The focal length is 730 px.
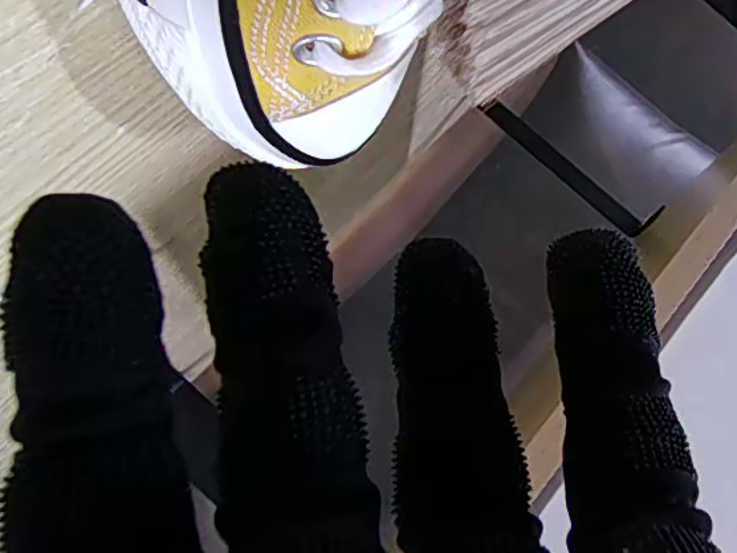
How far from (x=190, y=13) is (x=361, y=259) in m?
0.35

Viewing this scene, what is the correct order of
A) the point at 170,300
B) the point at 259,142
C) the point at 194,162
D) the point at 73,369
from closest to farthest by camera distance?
1. the point at 73,369
2. the point at 259,142
3. the point at 194,162
4. the point at 170,300

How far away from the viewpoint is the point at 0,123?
181 mm

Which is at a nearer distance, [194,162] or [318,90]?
[318,90]

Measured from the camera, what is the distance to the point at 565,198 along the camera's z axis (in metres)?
0.51

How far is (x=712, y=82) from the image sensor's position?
0.54 m

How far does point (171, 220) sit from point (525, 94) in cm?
32.9

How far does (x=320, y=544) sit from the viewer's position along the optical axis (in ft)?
0.26

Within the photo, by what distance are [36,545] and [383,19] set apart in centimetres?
12.7

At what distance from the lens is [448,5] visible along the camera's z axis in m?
0.18

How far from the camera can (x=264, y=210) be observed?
0.09 metres

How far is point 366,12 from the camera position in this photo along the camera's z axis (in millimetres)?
158

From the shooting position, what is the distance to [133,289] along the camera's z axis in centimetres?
8.6

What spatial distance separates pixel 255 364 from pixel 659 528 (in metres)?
0.06

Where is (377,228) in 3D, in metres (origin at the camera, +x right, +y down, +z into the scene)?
(0.008, -0.033, 0.503)

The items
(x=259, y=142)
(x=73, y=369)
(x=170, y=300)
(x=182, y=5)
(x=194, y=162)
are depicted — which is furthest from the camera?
(x=170, y=300)

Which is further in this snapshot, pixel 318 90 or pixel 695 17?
pixel 695 17

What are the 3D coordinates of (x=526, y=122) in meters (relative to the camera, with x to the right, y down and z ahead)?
(0.119, -0.115, 0.531)

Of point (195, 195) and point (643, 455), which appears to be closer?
point (643, 455)

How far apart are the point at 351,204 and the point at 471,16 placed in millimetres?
279

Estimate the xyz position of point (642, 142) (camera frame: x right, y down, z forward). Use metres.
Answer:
(0.207, -0.101, 0.528)

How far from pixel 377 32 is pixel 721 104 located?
46.2cm

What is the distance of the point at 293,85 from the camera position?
0.18 meters
